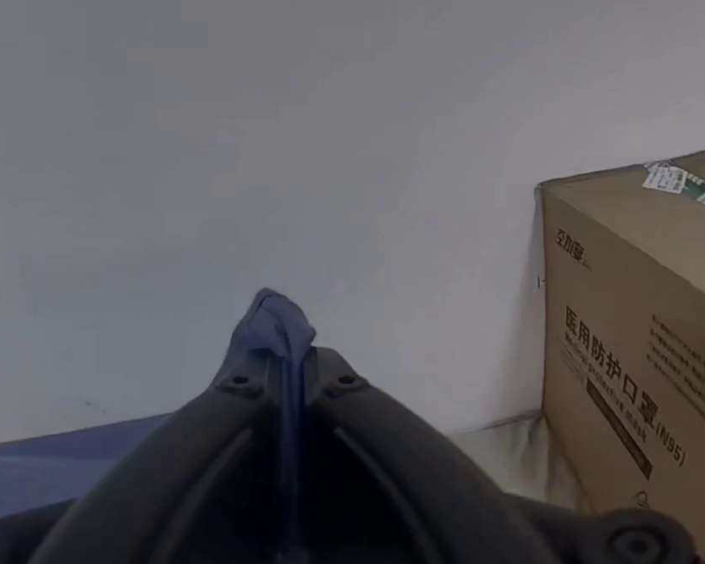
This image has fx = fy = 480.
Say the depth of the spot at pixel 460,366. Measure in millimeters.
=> 935 mm.
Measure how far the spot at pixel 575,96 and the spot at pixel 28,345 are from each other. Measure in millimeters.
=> 1160 mm.
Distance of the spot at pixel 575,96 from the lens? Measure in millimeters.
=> 727 mm.
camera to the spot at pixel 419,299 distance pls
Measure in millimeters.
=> 864 mm.
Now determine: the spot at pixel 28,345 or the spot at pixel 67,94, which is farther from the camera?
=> The spot at pixel 28,345.
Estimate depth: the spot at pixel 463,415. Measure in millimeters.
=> 989 mm.
